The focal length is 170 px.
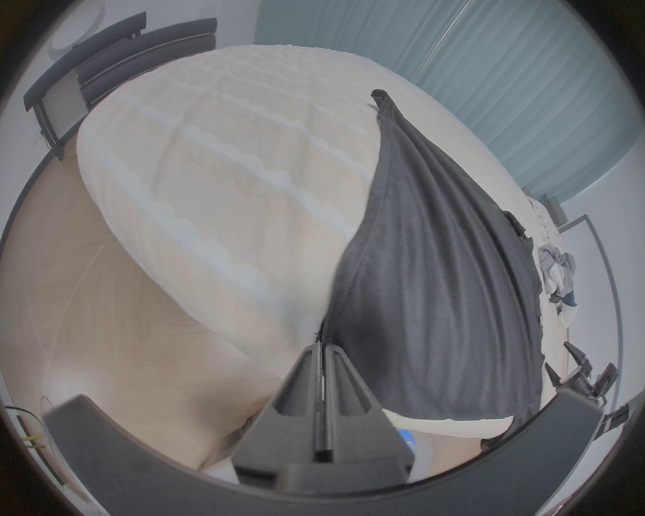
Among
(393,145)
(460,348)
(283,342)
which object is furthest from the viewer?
(393,145)

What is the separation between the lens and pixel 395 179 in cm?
17.6

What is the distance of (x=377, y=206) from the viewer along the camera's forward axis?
15.2 centimetres

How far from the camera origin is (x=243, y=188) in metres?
0.120

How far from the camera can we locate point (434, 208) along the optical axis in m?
0.171

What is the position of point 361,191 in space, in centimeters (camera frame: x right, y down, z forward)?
(3.7, -6.1, 15.5)

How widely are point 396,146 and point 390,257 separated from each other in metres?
0.176

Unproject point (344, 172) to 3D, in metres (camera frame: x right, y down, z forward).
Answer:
(0.022, -0.082, 0.158)

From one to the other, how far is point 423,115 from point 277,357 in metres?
0.621

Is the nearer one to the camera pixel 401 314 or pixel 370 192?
pixel 401 314

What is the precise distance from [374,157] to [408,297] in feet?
0.529

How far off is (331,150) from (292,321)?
0.166 metres

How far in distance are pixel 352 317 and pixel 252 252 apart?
0.078 metres

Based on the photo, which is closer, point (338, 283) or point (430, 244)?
point (338, 283)

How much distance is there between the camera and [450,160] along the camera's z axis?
0.253m

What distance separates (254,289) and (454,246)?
0.184 meters

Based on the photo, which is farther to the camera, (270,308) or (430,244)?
(430,244)

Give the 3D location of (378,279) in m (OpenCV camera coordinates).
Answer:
(0.041, 0.016, 0.121)

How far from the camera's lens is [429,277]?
134 millimetres

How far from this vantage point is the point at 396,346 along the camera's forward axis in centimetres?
11.1

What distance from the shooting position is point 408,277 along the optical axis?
12.8 cm

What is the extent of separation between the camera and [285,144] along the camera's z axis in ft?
0.480

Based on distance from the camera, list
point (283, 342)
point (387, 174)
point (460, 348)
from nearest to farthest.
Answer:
1. point (283, 342)
2. point (460, 348)
3. point (387, 174)
